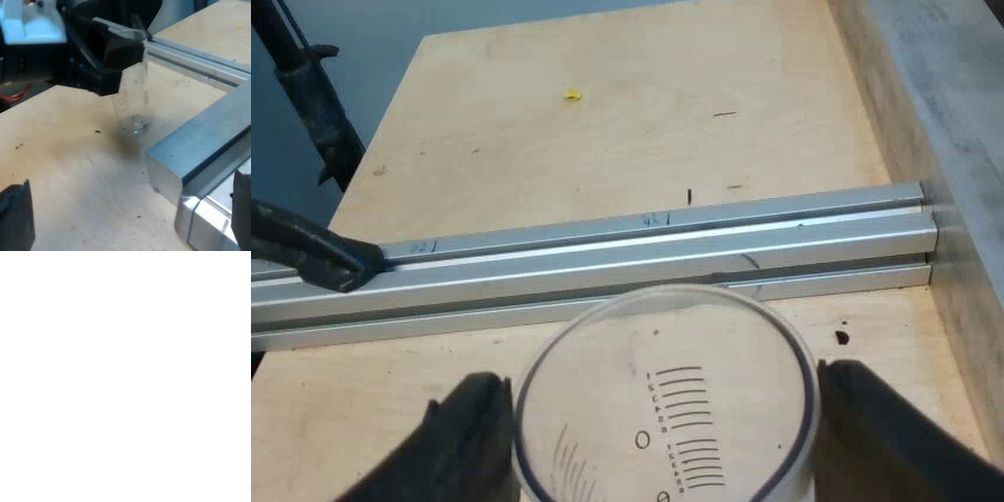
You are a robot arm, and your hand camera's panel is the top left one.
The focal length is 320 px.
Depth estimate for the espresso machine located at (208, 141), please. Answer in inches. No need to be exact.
12 in

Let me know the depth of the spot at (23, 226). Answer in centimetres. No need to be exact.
9 cm

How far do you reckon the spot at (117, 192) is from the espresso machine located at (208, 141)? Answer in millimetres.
111 mm

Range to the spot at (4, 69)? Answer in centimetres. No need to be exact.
24 cm

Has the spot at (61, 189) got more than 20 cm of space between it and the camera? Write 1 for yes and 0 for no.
1

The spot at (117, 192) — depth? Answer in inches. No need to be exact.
13 in

